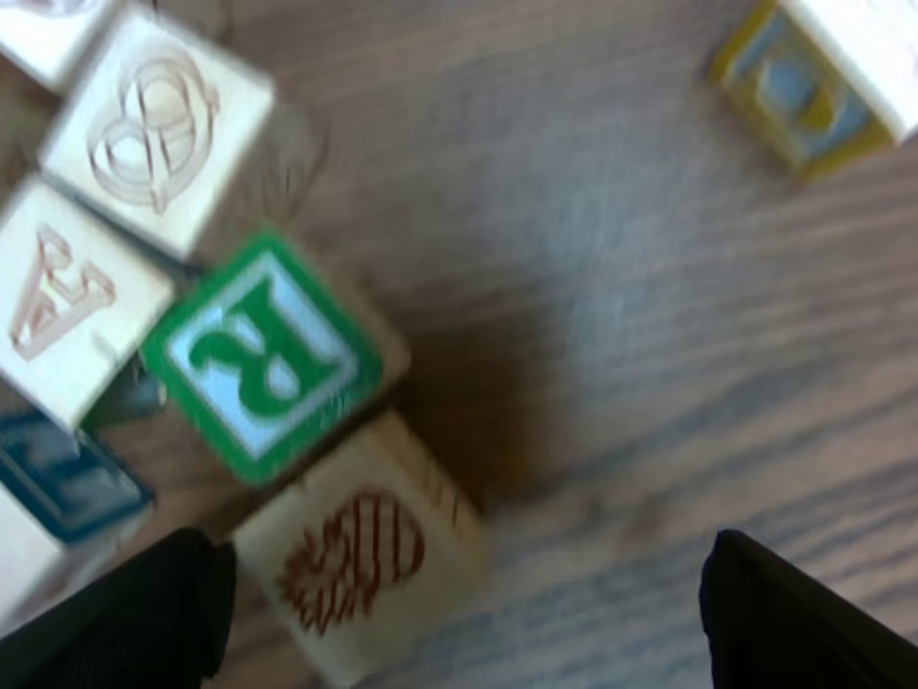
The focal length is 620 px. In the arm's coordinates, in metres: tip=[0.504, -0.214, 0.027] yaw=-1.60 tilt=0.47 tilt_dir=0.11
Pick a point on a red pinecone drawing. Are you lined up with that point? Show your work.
Red pinecone drawing: at (356, 555)
Going straight down, the gripper lands at: (437, 565)
Offset right in the image ≈ -0.012 m
Offset up in the image ≈ 0.002 m
Image right, in the arm's axes = (cos(yaw), sin(yaw)) = (cos(-1.60), sin(-1.60)) = (-0.029, -1.000)
Image up, in the arm's axes = (-sin(yaw), cos(yaw)) = (1.000, -0.029)
Move = offset right × image right + offset up × image up = -0.012 × (-0.029, -1.000) + 0.002 × (1.000, -0.029) = (0.002, 0.012) m
New position = tip + move = (0.504, -0.214) + (0.002, 0.012) = (0.506, -0.202) m
Length of the move = √(0.002² + 0.012²) = 0.012 m
Lined up (within 0.02 m)? 0.012 < 0.02, so yes
